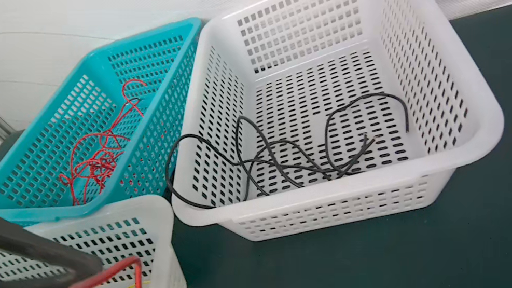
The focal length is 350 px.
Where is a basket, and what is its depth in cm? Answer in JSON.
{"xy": [26, 194], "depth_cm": 51.9}
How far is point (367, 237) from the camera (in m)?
0.338
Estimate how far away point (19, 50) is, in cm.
67.3
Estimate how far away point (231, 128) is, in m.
0.455
